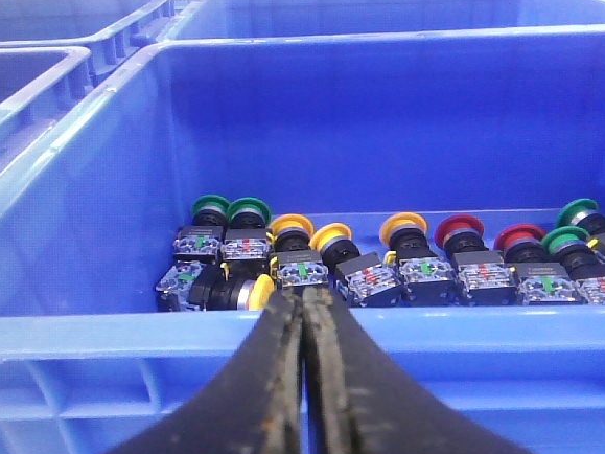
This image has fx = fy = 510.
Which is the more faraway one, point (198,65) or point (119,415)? Point (198,65)
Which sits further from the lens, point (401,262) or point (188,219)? Point (188,219)
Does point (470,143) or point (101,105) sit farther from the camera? Point (470,143)
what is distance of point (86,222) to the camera 256 mm
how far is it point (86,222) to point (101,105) 71 mm
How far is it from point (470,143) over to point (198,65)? 232 mm
